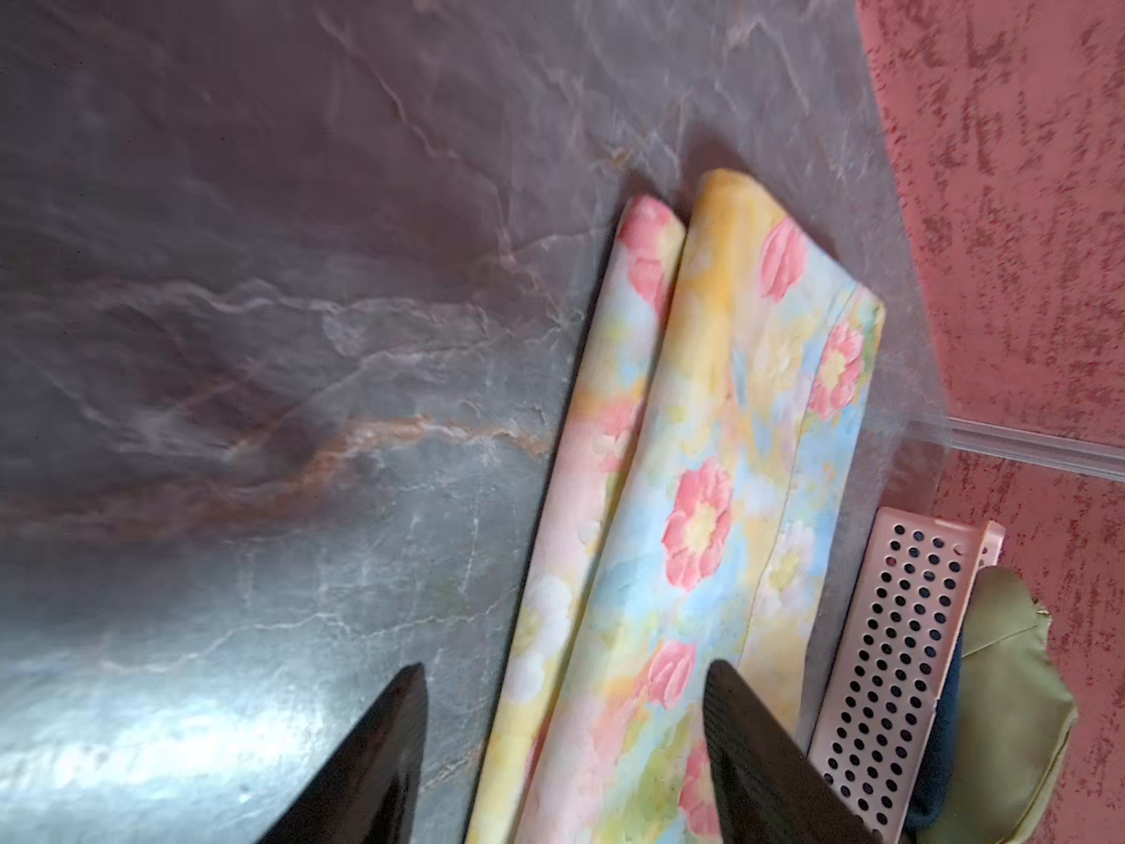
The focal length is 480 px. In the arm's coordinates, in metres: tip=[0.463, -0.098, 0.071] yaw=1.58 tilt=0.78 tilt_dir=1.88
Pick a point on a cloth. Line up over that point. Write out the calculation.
Cloth: at (699, 512)
Spot straight below the gripper: (430, 570)
Offset right in the picture ~ 0.094 m
Offset up in the picture ~ -0.004 m
Picture right, in the arm's axes = (cos(yaw), sin(yaw)) = (cos(1.58), sin(1.58)) = (-0.009, 1.000)
Picture up, in the arm's axes = (-sin(yaw), cos(yaw)) = (-1.000, -0.009)
Move = offset right * picture right + offset up * picture up = 0.094 * (-0.009, 1.000) + (-0.004) * (-1.000, -0.009) = (0.003, 0.094) m
New position = tip + move = (0.463, -0.098) + (0.003, 0.094) = (0.466, -0.004) m
Length of the move = sqrt(0.003**2 + 0.094**2) = 0.094 m
Lined up already (within 0.02 m)? 0.094 >= 0.02, so no
